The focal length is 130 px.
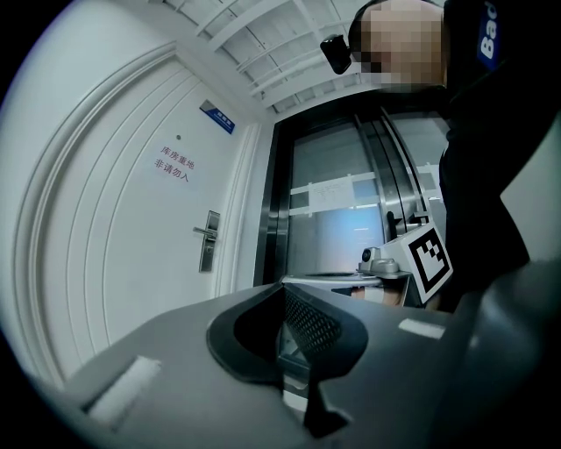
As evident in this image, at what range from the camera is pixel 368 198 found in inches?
30.44

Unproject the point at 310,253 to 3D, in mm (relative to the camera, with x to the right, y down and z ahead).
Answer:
(193, 218, 884)

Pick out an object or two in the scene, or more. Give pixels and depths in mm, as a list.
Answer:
- lock plate (210, 241): 665 mm

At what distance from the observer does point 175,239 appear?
51.1 centimetres

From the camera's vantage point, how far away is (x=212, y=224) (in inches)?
27.14

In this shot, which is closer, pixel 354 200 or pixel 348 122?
pixel 354 200

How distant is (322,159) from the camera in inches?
41.85

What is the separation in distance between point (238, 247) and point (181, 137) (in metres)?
0.719

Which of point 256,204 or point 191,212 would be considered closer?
point 191,212

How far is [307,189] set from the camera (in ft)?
3.426

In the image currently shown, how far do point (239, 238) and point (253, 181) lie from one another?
1.522ft

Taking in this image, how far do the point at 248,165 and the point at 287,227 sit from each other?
0.560 m

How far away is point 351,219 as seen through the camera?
0.799 meters

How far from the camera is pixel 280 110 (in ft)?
4.700

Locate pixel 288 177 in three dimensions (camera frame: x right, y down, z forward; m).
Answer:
(0.055, -0.410, 1.167)

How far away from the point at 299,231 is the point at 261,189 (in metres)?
0.457

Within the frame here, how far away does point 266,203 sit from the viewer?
1029 mm
